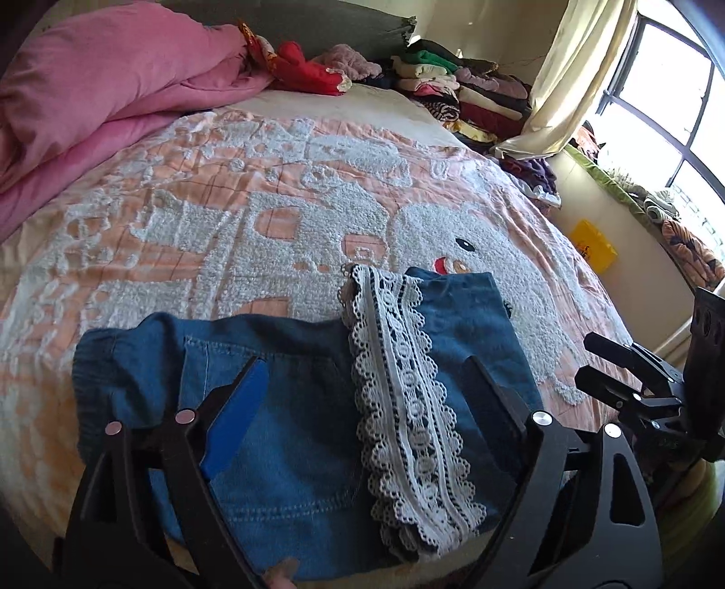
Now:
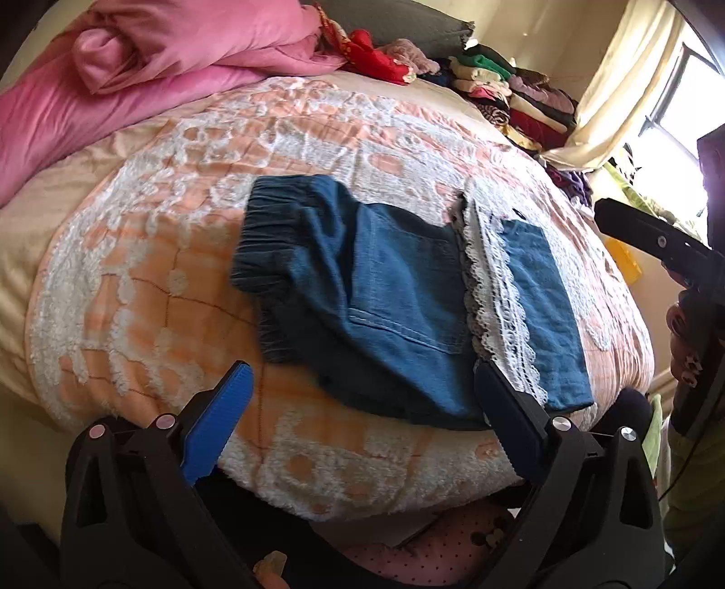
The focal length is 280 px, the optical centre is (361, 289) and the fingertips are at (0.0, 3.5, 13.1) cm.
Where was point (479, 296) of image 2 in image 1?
[374, 429]
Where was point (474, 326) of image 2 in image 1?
[370, 466]
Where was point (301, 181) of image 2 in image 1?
[106, 351]
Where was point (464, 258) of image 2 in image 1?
[355, 375]
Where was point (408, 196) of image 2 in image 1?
[299, 272]
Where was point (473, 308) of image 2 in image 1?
[369, 443]
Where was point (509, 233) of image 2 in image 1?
[436, 299]
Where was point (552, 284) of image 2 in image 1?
[503, 353]
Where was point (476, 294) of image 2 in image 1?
[370, 427]
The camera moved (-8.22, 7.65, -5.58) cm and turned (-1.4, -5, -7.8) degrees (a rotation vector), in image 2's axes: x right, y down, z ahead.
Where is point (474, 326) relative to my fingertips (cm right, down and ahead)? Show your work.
Same point in image 1: (370, 466)
Lens distortion: too large to triangulate
Estimated depth ≈ 19.6 cm
Right of the camera ≈ 8.4 cm
Down from the camera ≈ 2.8 cm
Offset = (right, down, depth) - fingertips = (8.4, 2.8, 19.6) - (0.0, 3.5, 13.1) = (8.4, -0.7, 6.5) cm
Between the fingers? no
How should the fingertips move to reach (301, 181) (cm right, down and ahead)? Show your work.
Same point in image 1: (106, 351)
Lens distortion: too large to triangulate
Estimated depth ≈ 15.9 cm
Right of the camera ≈ -3.7 cm
Down from the camera ≈ -6.6 cm
Offset = (right, down, depth) - fingertips = (-3.7, -6.6, 15.9) - (0.0, 3.5, 13.1) = (-3.7, -10.1, 2.8) cm
Between the fingers? no
